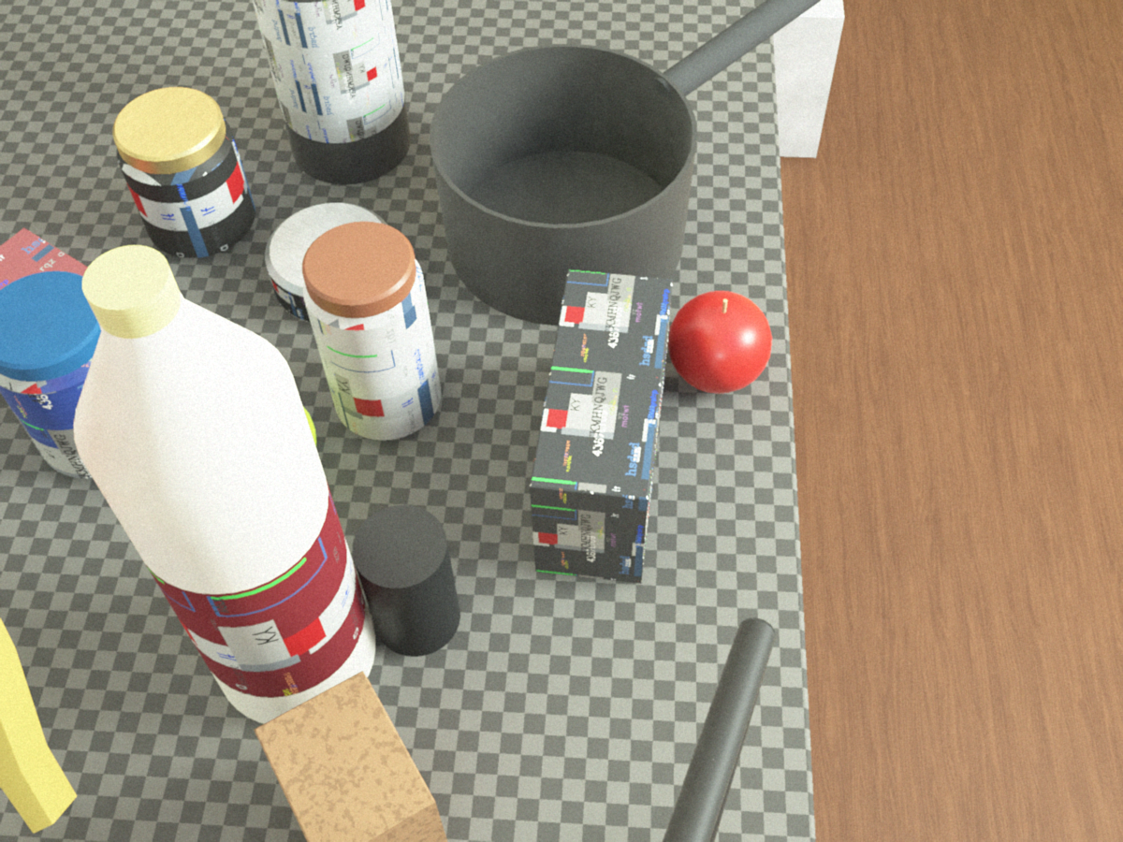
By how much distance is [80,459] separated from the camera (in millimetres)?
734

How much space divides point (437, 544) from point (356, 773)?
4.99 inches

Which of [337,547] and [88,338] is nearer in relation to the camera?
[337,547]

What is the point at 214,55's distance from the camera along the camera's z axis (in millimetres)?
983

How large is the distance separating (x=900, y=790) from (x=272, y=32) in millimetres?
1118

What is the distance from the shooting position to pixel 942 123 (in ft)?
6.94

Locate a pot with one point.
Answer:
(575, 163)

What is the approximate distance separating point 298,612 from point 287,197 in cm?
41.0

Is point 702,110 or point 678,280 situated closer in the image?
point 678,280

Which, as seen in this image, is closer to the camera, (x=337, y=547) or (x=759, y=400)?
(x=337, y=547)

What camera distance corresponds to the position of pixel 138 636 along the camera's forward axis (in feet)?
2.29

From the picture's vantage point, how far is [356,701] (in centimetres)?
57.3

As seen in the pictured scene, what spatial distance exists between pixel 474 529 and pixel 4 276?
0.36 metres

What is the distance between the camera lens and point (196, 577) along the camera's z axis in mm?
526

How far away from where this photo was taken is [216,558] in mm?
513

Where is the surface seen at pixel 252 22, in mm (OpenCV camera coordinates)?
(-250, -322, 1006)

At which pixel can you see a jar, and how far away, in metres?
[372,328], 0.676 metres

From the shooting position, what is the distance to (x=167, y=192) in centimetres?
80.1

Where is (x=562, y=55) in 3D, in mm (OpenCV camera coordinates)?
(1, -247, 841)
